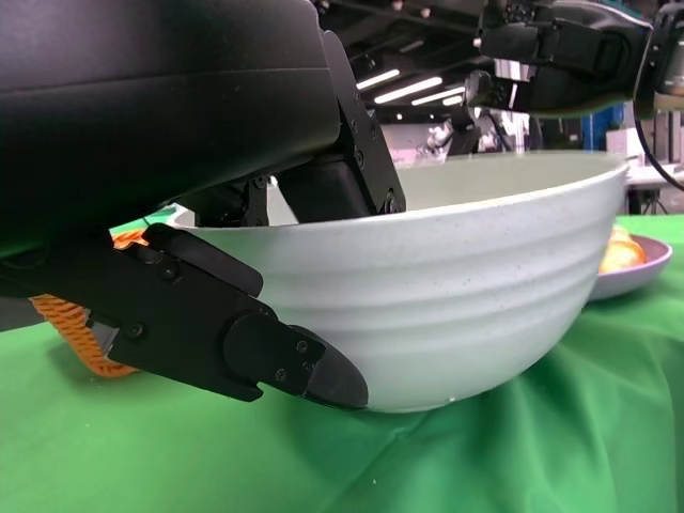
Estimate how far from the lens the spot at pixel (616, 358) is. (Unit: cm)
Around 21.5cm.
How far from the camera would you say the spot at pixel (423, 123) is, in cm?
Somewhere near 625.1cm.
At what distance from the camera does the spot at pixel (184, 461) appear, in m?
Roughly 0.182m.
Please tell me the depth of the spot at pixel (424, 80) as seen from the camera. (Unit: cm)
It's 609.3cm away.
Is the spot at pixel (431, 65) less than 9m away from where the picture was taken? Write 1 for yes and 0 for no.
1
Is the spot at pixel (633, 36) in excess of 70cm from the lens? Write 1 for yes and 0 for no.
0
